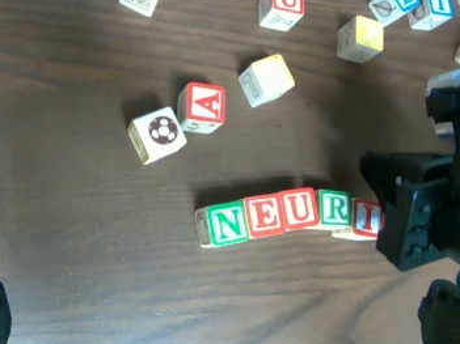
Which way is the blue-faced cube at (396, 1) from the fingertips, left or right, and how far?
Right: 18.0 centimeters.
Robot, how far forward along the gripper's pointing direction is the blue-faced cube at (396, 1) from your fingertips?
36.6 centimeters.
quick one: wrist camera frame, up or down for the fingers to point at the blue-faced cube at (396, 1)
Up.
